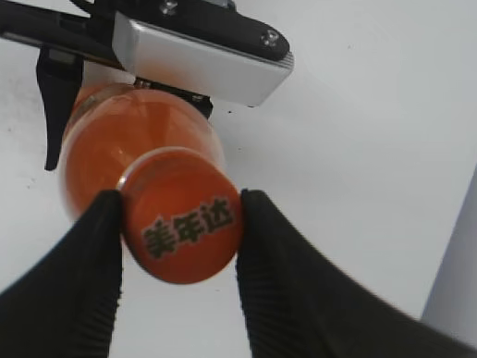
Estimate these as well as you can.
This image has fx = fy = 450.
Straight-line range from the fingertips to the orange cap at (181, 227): 2 centimeters.
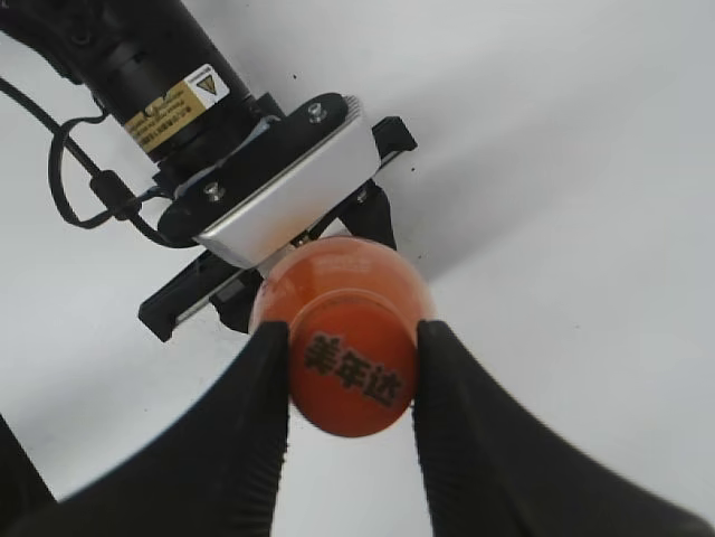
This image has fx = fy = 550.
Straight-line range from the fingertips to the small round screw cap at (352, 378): 1 centimeter.
